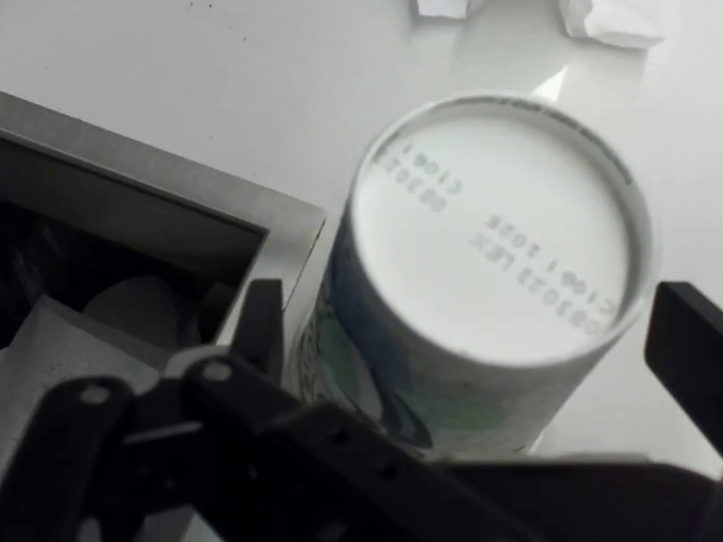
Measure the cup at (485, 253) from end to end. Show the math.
Actual size ≈ 7.0 cm
Endpoints: (371, 392), (588, 130)
Apparent size = sqrt((588 - 371)^2 + (392 - 130)^2) = 340 px
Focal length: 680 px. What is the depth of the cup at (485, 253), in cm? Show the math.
Distance = focal length * actual size / apparent size = 680 * 7.0 / 340 = 14.0 cm
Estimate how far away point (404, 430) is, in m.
0.152
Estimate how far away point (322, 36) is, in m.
0.296
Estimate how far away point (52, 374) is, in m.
0.385
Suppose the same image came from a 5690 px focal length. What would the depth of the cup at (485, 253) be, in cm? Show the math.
Distance = focal length * actual size / apparent size = 5690 * 7.0 / 340 = 117.1 cm
